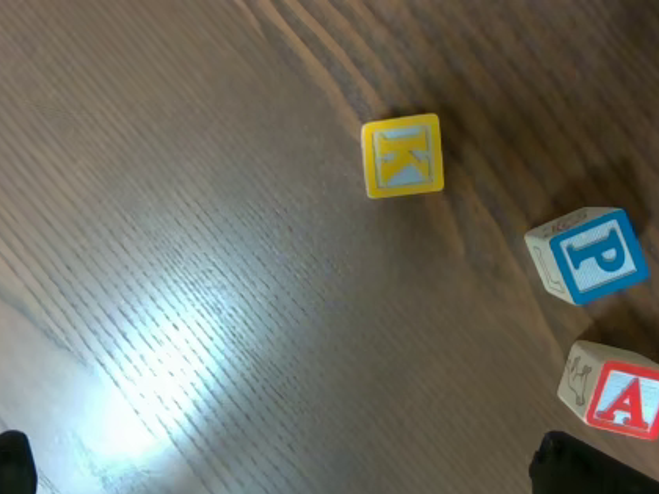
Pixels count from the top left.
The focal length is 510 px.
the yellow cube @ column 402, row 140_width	30 mm
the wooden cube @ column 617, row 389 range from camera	205 mm
